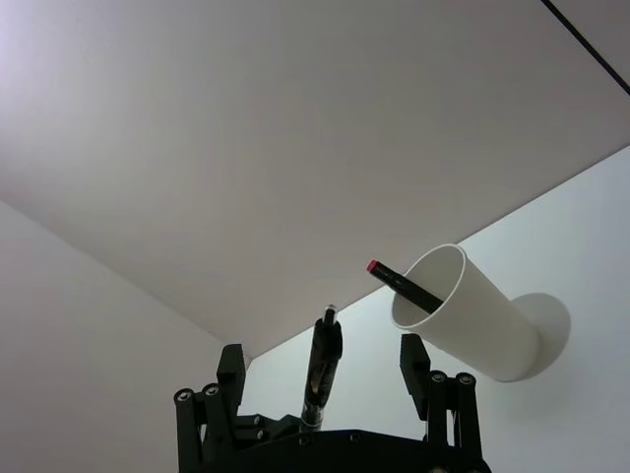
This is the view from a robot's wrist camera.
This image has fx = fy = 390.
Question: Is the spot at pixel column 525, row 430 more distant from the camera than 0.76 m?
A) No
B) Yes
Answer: A)

